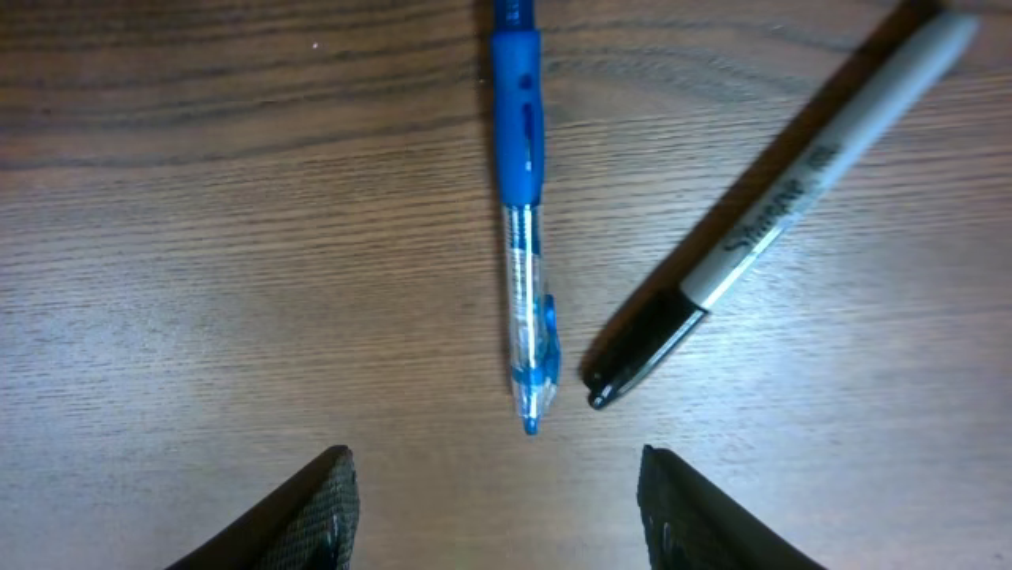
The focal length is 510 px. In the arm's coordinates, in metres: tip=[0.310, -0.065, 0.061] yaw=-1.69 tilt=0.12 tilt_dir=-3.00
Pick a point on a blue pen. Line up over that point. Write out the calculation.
Blue pen: pixel (535, 353)
Spot straight below the gripper: (495, 276)
Gap right in the picture ≈ 0.012 m
Gap up in the picture ≈ -0.024 m
Picture right, in the arm's axes = (cos(yaw), sin(yaw)) = (cos(-1.69), sin(-1.69)) = (-0.119, -0.993)
Picture up, in the arm's axes = (-sin(yaw), cos(yaw)) = (0.993, -0.119)
Move = gap right · picture right + gap up · picture up = 0.012 · (-0.119, -0.993) + (-0.024) · (0.993, -0.119) = (-0.025, -0.009) m
New position = tip + move = (0.310, -0.065) + (-0.025, -0.009) = (0.285, -0.074) m
Distance to move = √((-0.025)² + (-0.009)²) = 0.027 m
Lined up before moving (within 0.02 m)? 0.027 ≥ 0.02, so no
